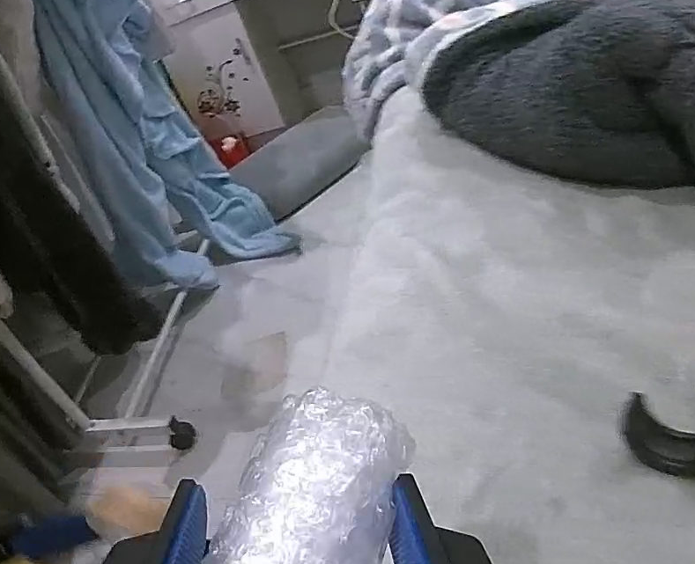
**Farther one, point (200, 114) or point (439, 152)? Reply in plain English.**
point (200, 114)

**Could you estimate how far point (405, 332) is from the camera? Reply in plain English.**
Approximately 32.0 cm.

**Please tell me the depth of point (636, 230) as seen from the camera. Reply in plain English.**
31.9 cm.

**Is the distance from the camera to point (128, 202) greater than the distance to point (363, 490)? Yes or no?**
yes

